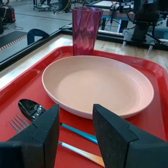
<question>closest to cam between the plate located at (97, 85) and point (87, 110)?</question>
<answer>point (87, 110)</answer>
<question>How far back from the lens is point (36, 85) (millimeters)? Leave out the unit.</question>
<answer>368</answer>
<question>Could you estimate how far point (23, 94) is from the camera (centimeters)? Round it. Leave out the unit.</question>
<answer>33</answer>
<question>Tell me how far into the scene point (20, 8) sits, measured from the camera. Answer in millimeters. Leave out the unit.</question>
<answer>5537</answer>
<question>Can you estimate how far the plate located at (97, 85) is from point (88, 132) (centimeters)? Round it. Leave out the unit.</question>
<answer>15</answer>
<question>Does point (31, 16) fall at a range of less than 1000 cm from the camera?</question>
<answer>yes</answer>
